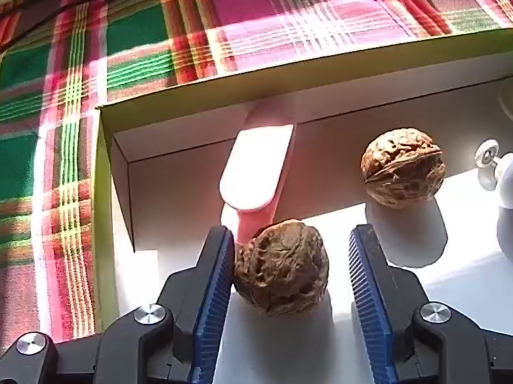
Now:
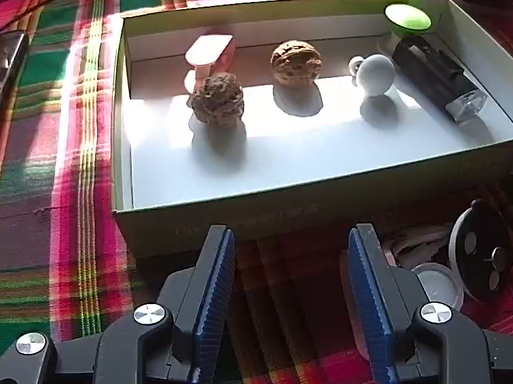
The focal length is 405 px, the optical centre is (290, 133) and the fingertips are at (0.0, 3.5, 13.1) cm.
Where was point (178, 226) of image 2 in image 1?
out of view
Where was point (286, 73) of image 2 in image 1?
[393, 195]
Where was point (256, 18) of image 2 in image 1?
[326, 80]
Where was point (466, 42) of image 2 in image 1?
out of view
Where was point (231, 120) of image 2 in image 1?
[306, 314]
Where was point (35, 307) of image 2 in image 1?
out of view
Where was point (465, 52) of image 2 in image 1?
out of view
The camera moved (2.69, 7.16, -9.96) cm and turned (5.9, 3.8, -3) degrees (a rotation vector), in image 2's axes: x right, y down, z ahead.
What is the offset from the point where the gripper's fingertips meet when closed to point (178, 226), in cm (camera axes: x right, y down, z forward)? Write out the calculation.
Same point in image 1: out of view, so can't triangulate
Depth by eye ≈ 14.8 cm
Right of the camera ≈ -4.3 cm
Down from the camera ≈ 3.6 cm
From the fingertips = (right, down, depth) - fingertips = (-4.3, 3.6, 14.8) - (0.0, 3.5, 13.1) = (-4.3, 0.1, 1.7) cm
Between the fingers? no
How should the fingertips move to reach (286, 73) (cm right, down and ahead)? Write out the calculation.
Same point in image 1: (393, 195)
Lens distortion: small
With the camera's turn undone = (393, 195) rotated by (-5.9, -3.8, 3) degrees = (362, 242)
Shift in y = 242 - 73 = 169 px
Pixels from centre = 242 - 133 = 109 px
Depth = (focal length × move down - pixels from centre × move ahead) / shift = (405 × 7.16 - 109 × (-9.96)) / 169 = (2899.8 - (-1085.64)) / 169 = 3985.44 / 169 = 23.6 cm
Right of the camera = (x - centre x) × depth / focal length = (286 - 290) × 23.6 / 405 = -0.2 cm
Down from the camera = (y - centre y) × depth / focal length = (73 - 133) × 23.6 / 405 = -3.5 cm
From the fingertips = (right, down, depth) - fingertips = (-0.2, -3.5, 23.6) - (0.0, 3.5, 13.1) = (-0.2, -7.0, 10.5) cm
Between the fingers? no
